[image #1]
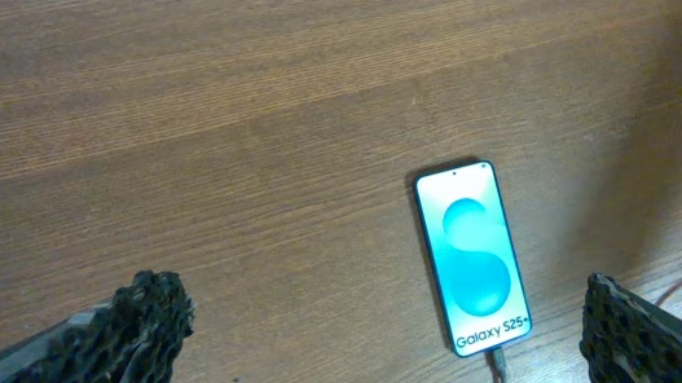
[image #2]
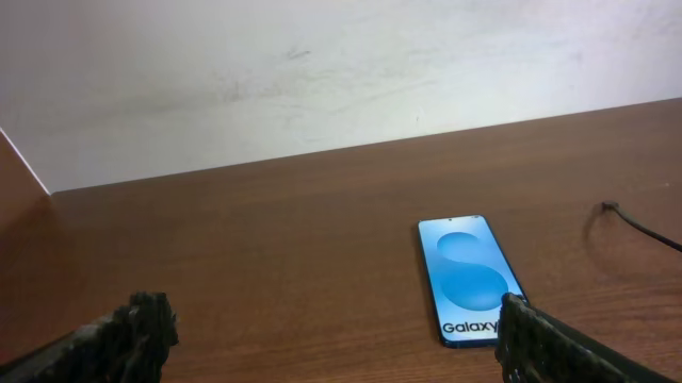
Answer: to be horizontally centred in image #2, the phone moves left.
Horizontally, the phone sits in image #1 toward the right.
